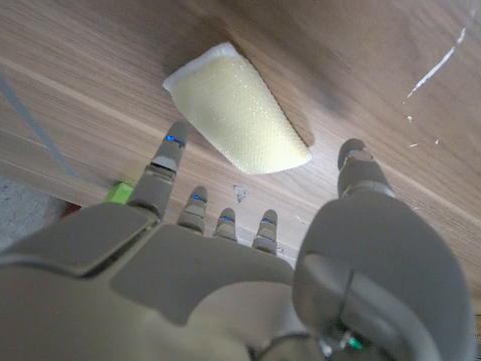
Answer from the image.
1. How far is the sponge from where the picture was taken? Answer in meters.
0.153
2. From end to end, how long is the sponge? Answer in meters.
0.099
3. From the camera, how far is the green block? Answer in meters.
0.367
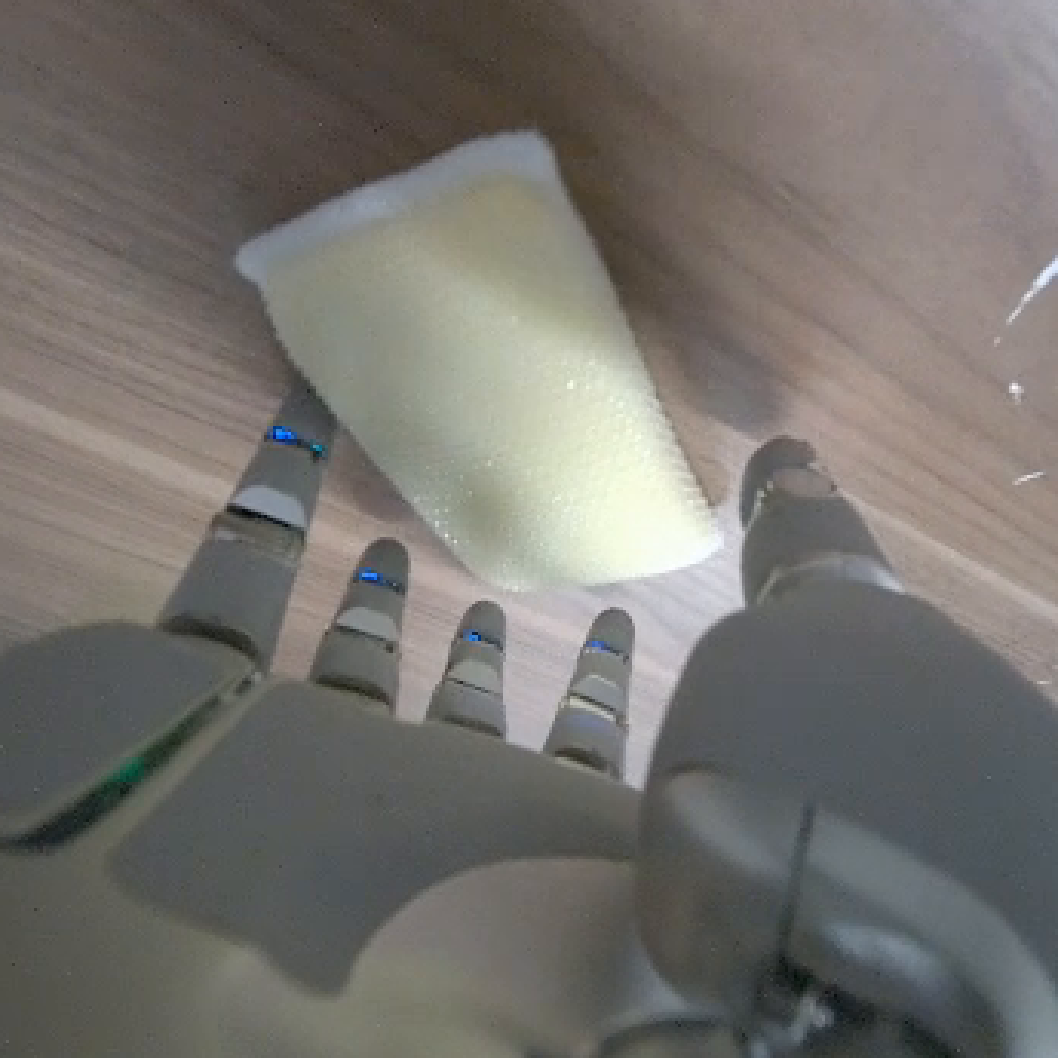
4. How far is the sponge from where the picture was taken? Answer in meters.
0.141
